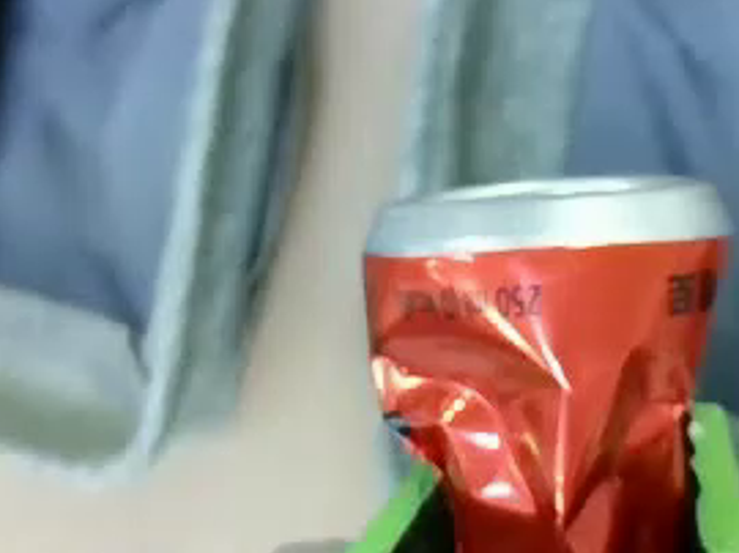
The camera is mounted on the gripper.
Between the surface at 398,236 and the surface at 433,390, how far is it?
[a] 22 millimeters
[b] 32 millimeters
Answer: [a]
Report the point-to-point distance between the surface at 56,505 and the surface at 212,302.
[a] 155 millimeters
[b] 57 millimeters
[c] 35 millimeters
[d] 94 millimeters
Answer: [a]
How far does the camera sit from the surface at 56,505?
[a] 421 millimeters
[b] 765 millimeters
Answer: [a]
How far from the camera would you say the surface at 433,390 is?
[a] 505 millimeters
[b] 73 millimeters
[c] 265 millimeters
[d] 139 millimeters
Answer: [d]
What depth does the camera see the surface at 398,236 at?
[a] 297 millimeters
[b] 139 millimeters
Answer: [b]
